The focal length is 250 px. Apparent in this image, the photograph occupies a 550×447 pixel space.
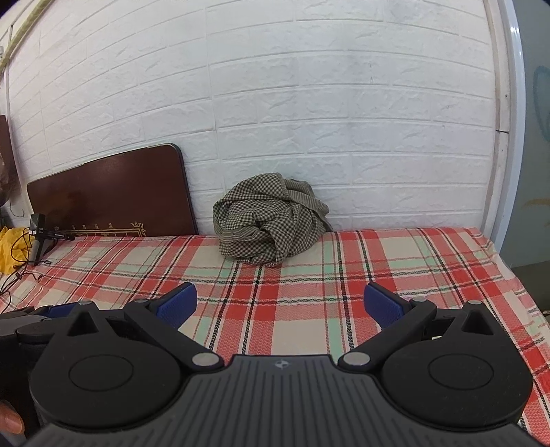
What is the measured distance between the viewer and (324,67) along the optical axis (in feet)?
1.539

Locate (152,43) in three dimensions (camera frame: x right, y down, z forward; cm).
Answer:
(-31.9, -44.4, 46.3)

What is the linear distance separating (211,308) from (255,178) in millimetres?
272

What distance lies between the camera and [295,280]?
1.483ft

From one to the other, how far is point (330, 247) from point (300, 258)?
0.068 meters

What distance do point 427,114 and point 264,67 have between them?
1.245ft

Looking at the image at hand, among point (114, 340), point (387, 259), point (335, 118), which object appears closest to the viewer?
point (114, 340)

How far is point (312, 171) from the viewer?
57.6cm

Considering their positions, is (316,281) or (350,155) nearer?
(316,281)

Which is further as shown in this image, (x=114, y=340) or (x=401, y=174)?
(x=401, y=174)

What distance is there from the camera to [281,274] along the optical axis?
1.545ft

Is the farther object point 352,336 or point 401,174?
point 401,174

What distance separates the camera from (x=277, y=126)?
0.539 meters

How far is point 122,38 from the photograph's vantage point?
17.85 inches

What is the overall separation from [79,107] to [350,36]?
0.772 metres

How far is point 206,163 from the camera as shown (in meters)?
0.593

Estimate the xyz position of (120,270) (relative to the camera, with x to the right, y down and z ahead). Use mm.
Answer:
(-388, 116, 526)

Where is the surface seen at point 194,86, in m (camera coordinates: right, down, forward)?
(-0.202, -0.314, 0.512)

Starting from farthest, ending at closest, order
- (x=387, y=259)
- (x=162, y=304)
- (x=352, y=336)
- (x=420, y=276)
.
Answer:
(x=387, y=259)
(x=420, y=276)
(x=352, y=336)
(x=162, y=304)

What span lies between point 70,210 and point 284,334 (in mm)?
863

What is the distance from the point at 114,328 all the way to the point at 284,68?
551mm

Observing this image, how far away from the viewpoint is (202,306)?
1.372 ft

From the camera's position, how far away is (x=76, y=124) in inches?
22.42
